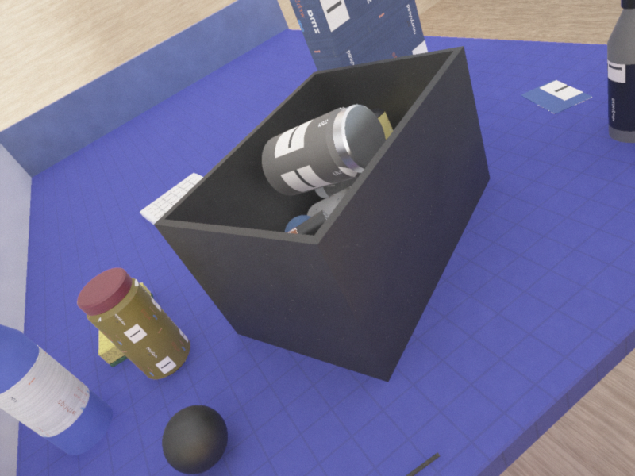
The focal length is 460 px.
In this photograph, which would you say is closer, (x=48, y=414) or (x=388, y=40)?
(x=48, y=414)

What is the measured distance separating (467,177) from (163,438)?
1.316 feet

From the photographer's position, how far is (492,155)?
609 millimetres

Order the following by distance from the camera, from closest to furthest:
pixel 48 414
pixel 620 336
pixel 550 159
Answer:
1. pixel 620 336
2. pixel 48 414
3. pixel 550 159

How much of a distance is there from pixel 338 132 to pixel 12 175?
1.188m

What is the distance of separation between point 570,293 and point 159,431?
0.417 m

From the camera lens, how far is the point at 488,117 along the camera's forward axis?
68.5 centimetres

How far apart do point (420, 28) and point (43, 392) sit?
70.4cm

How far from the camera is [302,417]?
16.56 inches

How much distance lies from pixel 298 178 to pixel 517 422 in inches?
11.56

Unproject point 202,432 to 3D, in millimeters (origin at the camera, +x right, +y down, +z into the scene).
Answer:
(-97, 164, 391)

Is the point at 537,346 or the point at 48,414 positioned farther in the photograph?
the point at 48,414

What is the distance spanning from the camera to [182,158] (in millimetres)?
1051

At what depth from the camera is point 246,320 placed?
19.33 inches

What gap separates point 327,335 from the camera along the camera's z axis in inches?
16.20

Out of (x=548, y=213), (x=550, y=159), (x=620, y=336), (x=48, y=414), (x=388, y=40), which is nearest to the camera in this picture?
(x=620, y=336)

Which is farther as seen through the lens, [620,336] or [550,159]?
[550,159]

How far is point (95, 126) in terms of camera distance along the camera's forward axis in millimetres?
1468

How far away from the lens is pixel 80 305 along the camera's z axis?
1.514 ft

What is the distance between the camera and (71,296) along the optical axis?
76.2 centimetres

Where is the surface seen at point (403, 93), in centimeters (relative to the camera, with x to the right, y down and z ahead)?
(10.1, -17.0, 54.5)

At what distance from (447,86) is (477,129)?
0.094m

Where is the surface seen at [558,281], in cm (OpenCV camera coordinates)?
(22.1, 4.0, 42.6)
